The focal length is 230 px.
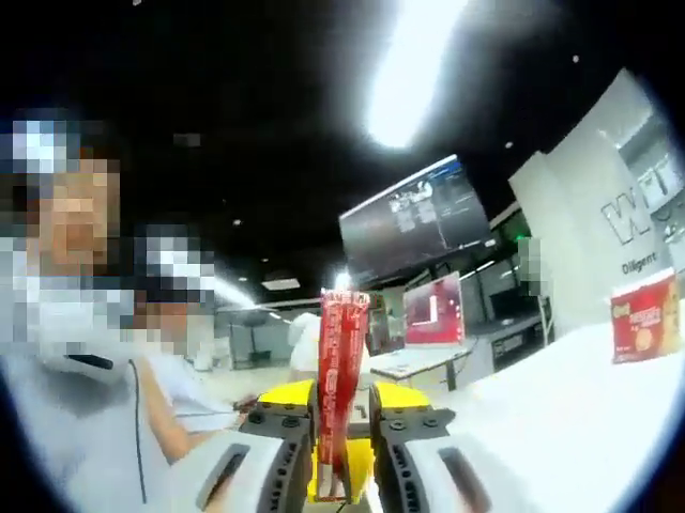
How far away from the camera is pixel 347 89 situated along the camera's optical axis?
1355mm

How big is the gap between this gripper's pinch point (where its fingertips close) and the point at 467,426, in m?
0.40

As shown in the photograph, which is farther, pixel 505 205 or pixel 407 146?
pixel 505 205

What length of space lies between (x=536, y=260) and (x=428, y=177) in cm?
224.0

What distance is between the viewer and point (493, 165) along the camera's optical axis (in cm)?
213.0

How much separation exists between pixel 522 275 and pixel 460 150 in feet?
7.58

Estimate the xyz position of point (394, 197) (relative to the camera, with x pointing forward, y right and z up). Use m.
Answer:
(0.832, 0.194, 0.310)

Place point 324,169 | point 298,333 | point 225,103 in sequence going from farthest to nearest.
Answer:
point 324,169
point 225,103
point 298,333

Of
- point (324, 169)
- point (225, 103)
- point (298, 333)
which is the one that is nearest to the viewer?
point (298, 333)

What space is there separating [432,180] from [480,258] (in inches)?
158.95

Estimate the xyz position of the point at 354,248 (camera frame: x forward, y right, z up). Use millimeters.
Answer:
(967, 43, 120)

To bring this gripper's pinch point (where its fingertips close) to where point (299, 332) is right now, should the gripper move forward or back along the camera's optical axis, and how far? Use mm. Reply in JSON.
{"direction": "forward", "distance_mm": 94}

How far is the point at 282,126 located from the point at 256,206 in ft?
4.29

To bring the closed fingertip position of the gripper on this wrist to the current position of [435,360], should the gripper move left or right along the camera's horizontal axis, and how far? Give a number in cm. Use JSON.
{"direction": "right", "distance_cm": 24.0}

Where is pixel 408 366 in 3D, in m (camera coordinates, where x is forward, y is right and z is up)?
(0.573, 0.175, -0.248)

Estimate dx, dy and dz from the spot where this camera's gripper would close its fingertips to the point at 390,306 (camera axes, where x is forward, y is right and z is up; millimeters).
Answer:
(5565, 1151, -712)

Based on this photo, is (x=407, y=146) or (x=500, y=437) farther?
(x=407, y=146)

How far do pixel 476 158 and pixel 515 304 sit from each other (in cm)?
230.5

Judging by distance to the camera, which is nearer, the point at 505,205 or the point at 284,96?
the point at 284,96

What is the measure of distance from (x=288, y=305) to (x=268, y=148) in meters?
3.71

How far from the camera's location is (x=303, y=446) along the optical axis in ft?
0.19

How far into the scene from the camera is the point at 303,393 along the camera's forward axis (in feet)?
0.30

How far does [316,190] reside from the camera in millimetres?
2614

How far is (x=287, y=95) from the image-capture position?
53.09 inches

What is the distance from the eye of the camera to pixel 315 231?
3.50 meters

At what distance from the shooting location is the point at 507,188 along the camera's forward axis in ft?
8.23

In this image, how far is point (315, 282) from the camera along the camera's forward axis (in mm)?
5135
